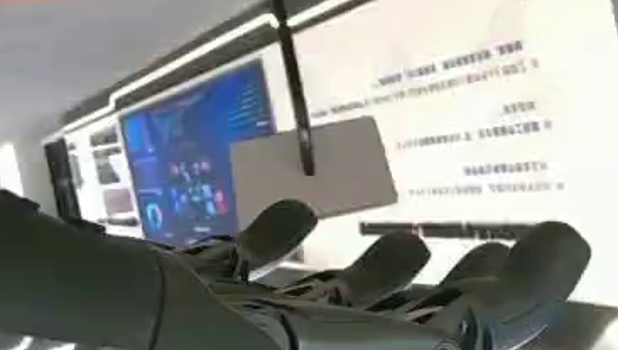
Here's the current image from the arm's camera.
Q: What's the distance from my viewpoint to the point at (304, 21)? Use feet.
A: The camera is separated from the point at (304, 21) by 16 ft.
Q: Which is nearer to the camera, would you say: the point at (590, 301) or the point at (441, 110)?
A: Between the point at (441, 110) and the point at (590, 301), the nearer to the camera turns out to be the point at (590, 301).
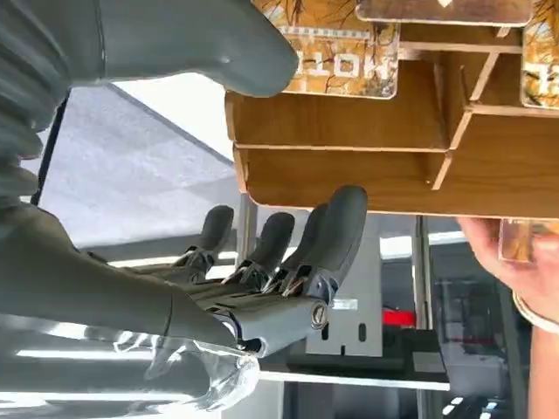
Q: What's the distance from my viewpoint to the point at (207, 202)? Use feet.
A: The camera is separated from the point at (207, 202) by 9 ft.
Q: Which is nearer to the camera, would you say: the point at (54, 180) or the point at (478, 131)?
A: Between the point at (478, 131) and the point at (54, 180), the nearer to the camera turns out to be the point at (478, 131).
